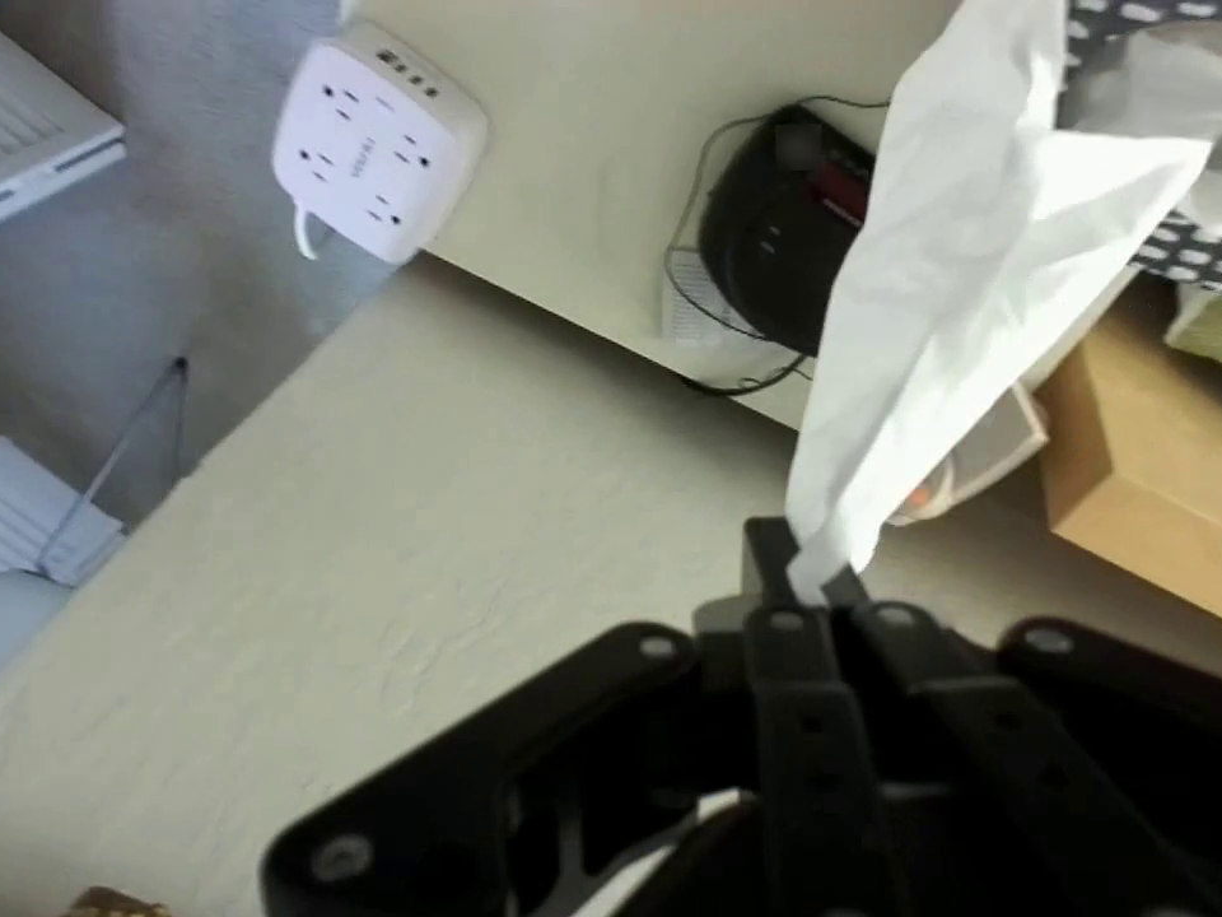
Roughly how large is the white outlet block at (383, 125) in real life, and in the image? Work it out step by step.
Physical size ≈ 11.7 cm
Opposite edges: (323, 220), (425, 60)
Apparent size = √((425 − 323)² + (220 − 60)²) = 190 px
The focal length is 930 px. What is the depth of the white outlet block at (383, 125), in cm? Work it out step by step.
Distance from the camera = focal length × physical size / apparent size = 930 × 11.7 / 190 = 57.3 cm
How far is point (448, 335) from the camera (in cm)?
63.3
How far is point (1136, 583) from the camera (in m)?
0.641
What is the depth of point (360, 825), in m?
0.089
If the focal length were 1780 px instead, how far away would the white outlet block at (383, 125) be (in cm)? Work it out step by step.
Distance from the camera = focal length × physical size / apparent size = 1780 × 11.7 / 190 = 109.6 cm
